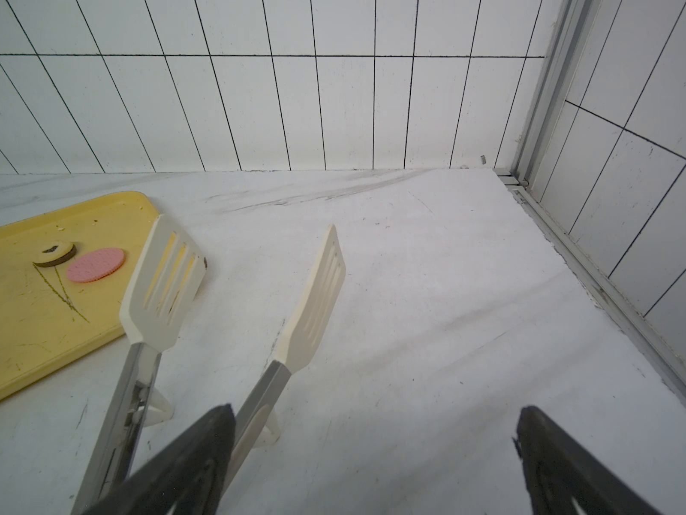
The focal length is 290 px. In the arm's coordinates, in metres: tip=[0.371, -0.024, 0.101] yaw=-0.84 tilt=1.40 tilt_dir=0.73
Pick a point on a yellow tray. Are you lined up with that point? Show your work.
Yellow tray: pixel (45, 319)
Where the gripper would land if lowered vertically: (374, 508)
Gap right in the picture ≈ -0.262 m
Gap up in the picture ≈ 0.107 m
Picture right, in the arm's axes = (cos(yaw), sin(yaw)) = (cos(-0.84), sin(-0.84)) = (0.667, -0.745)
Picture up, in the arm's axes = (-sin(yaw), cos(yaw)) = (0.745, 0.667)
Move = gap right × picture right + gap up × picture up = -0.262 × (0.667, -0.745) + 0.107 × (0.745, 0.667) = (-0.095, 0.267) m
New position = tip + move = (0.371, -0.024) + (-0.095, 0.267) = (0.276, 0.243) m
Distance to move = √((-0.095)² + 0.267²) = 0.283 m
Lined up (within 0.02 m)? 0.283 ≥ 0.02, so no
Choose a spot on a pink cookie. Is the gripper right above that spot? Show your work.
Pink cookie: pixel (102, 262)
Where the gripper would land if lowered vertically: (374, 508)
Gap right in the picture ≈ -0.261 m
Gap up in the picture ≈ 0.170 m
Picture right, in the arm's axes = (cos(yaw), sin(yaw)) = (cos(-0.84), sin(-0.84)) = (0.667, -0.745)
Picture up, in the arm's axes = (-sin(yaw), cos(yaw)) = (0.745, 0.667)
Move = gap right × picture right + gap up × picture up = -0.261 × (0.667, -0.745) + 0.170 × (0.745, 0.667) = (-0.047, 0.308) m
New position = tip + move = (0.371, -0.024) + (-0.047, 0.308) = (0.324, 0.284) m
Distance to move = √((-0.047)² + 0.308²) = 0.312 m
Lined up (within 0.02 m)? 0.312 ≥ 0.02, so no
